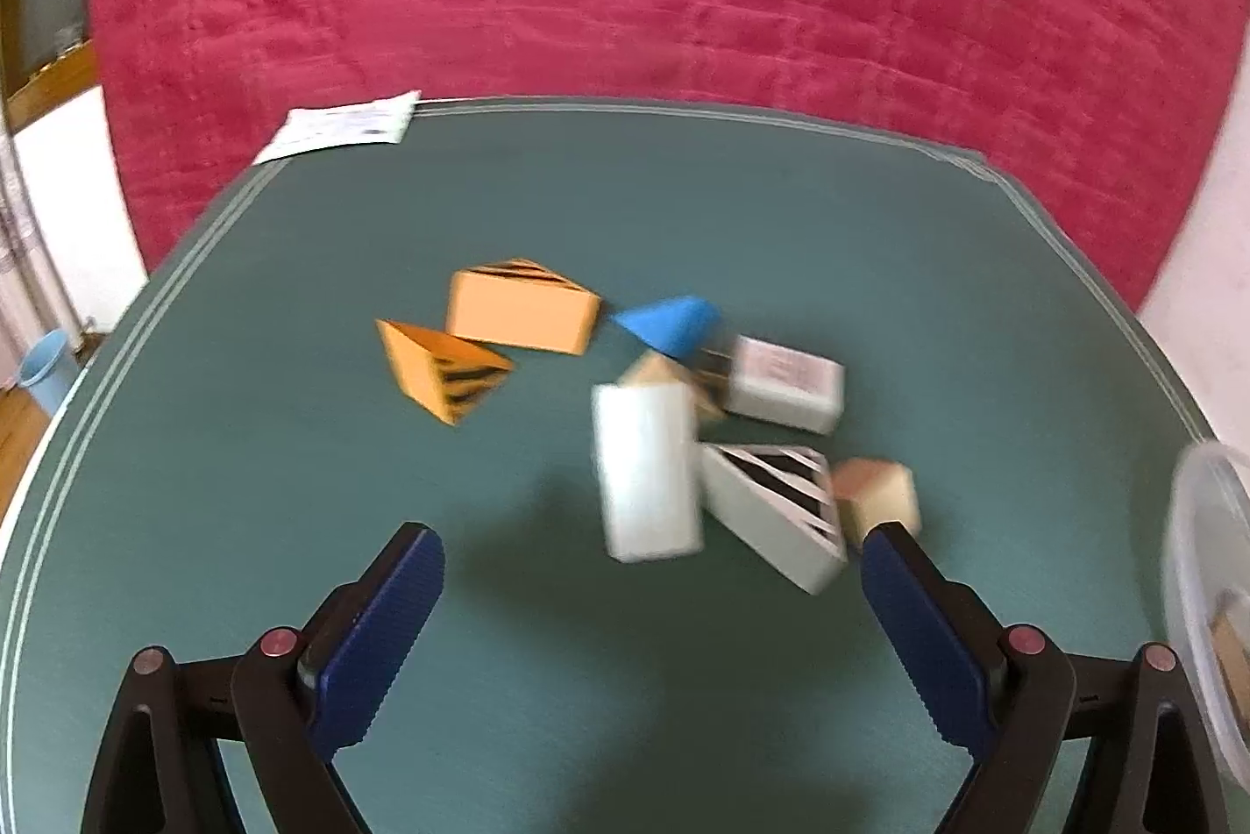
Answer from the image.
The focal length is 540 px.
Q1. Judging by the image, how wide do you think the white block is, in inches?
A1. About 1.4 inches.

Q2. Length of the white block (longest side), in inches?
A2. About 2.4 inches.

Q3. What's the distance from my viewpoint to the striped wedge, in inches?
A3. About 6.5 inches.

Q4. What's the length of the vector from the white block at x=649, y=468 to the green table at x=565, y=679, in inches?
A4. About 2.9 inches.

